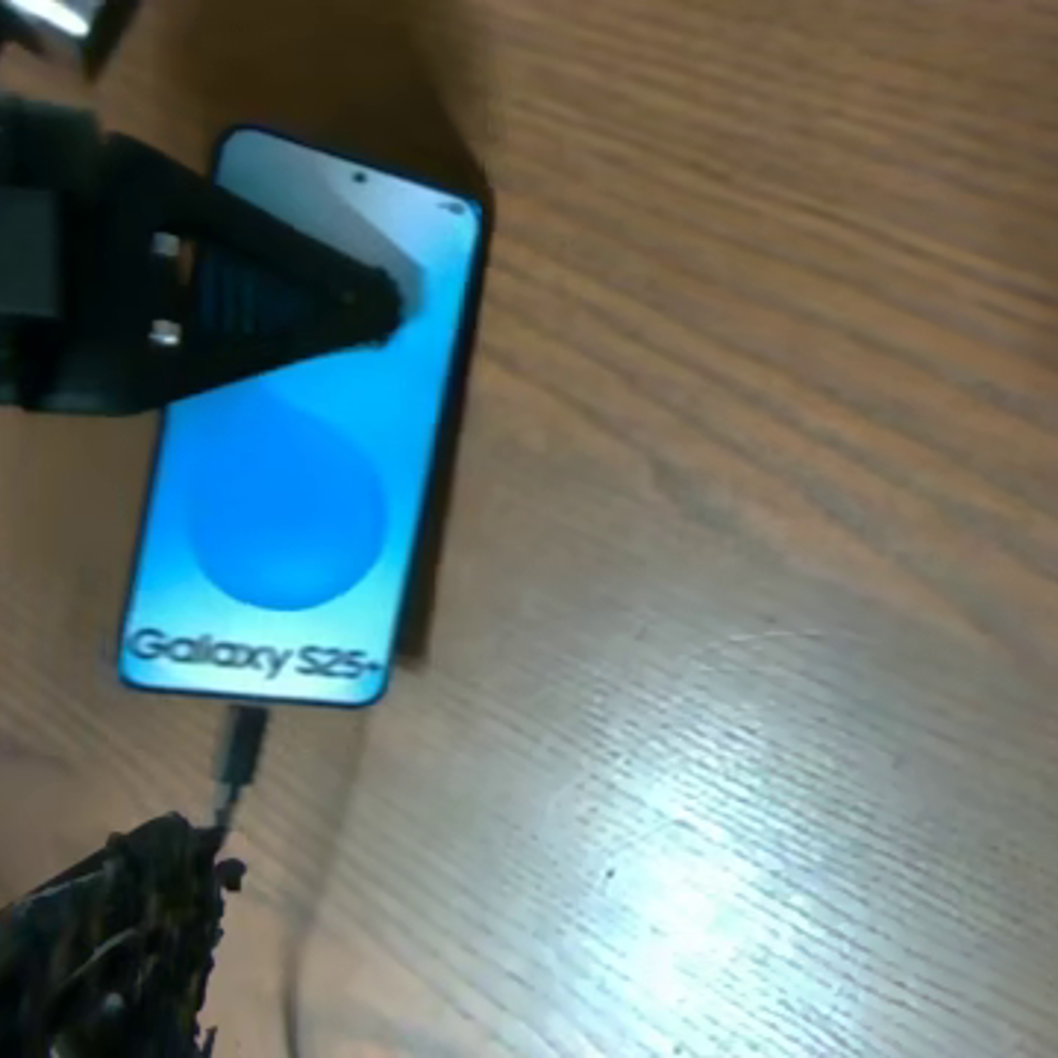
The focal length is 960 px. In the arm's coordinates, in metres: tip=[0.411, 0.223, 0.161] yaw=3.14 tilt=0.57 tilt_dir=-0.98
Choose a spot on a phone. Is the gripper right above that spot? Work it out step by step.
Phone: at (301, 465)
Where the gripper would land: (879, 678)
Gap right in the image ≈ -0.157 m
Gap up in the image ≈ 0.058 m
Image right, in the arm's axes = (cos(yaw), sin(yaw)) = (cos(3.14), sin(3.14)) = (-1.000, 0.002)
Image up, in the arm's axes = (-sin(yaw), cos(yaw)) = (-0.002, -1.000)
Move = gap right * image right + gap up * image up = -0.157 * (-1.000, 0.002) + 0.058 * (-0.002, -1.000) = (0.157, -0.058) m
New position = tip + move = (0.411, 0.223) + (0.157, -0.058) = (0.568, 0.165) m
Distance to move = sqrt(0.157^2 + (-0.058)^2) = 0.167 m
Lined up (within 0.02 m)? 0.167 >= 0.02, so no
